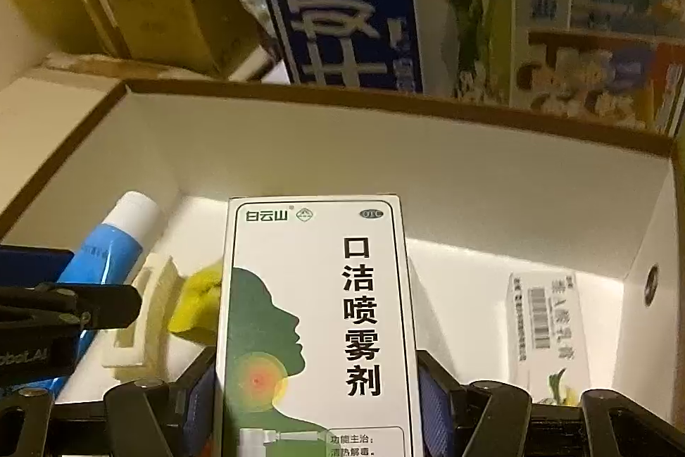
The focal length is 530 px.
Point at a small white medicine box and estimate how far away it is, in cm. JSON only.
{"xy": [547, 332], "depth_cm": 25.6}
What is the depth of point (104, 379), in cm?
32.6
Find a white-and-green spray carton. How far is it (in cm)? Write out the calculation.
Location: (319, 344)
Endpoints: (216, 354), (415, 349)
Size in pixels = √((415 - 216)² + (354 - 349)²) = 199 px
Physical size ≈ 5.0 cm
Distance = focal length × physical size / size in pixels = 530 × 5.0 / 199 = 13.3 cm
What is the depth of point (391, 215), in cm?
14.9
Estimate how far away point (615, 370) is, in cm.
25.5
